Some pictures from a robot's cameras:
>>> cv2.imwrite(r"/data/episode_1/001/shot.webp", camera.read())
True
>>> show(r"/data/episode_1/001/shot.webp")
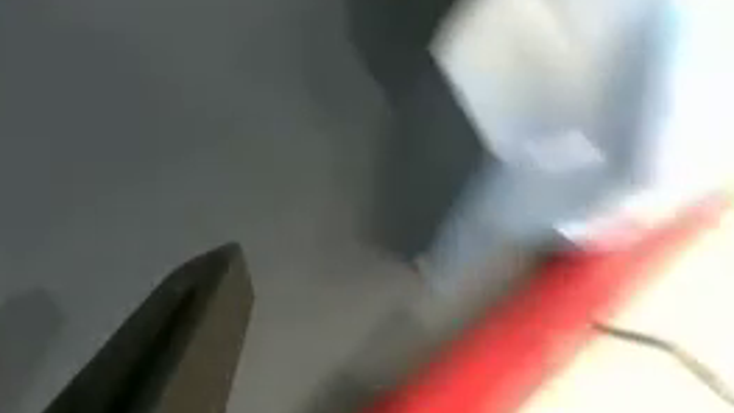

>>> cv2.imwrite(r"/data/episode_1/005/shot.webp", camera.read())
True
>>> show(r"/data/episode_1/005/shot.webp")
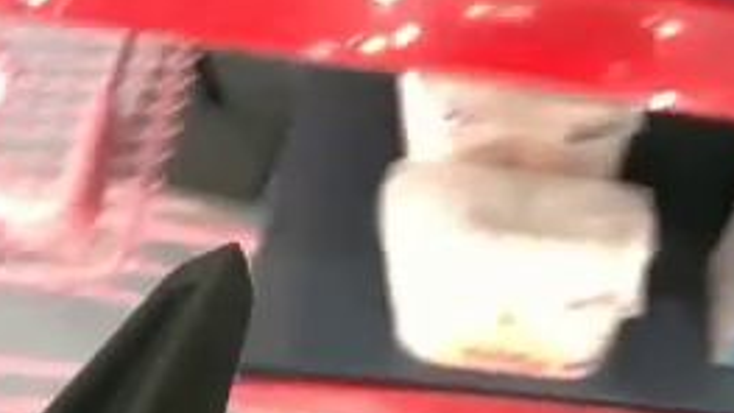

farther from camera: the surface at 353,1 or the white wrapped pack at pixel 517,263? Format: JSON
{"estimate": "white wrapped pack at pixel 517,263"}
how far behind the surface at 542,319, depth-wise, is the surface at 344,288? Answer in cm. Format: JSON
{"estimate_cm": 12.2}
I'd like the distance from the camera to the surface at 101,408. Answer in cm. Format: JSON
{"estimate_cm": 10.2}
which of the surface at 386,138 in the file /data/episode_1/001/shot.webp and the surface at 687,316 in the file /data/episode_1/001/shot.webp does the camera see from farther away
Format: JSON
{"estimate": "surface at 687,316 in the file /data/episode_1/001/shot.webp"}
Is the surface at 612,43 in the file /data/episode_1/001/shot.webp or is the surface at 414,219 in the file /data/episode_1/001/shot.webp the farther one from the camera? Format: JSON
{"estimate": "surface at 414,219 in the file /data/episode_1/001/shot.webp"}
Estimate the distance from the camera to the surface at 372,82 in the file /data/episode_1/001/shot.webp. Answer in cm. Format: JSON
{"estimate_cm": 27.5}
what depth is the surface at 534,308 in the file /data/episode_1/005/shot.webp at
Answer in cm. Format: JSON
{"estimate_cm": 59.2}
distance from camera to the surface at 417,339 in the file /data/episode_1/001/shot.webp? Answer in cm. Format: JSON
{"estimate_cm": 25.3}
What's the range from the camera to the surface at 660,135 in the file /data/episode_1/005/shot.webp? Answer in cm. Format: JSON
{"estimate_cm": 76.2}
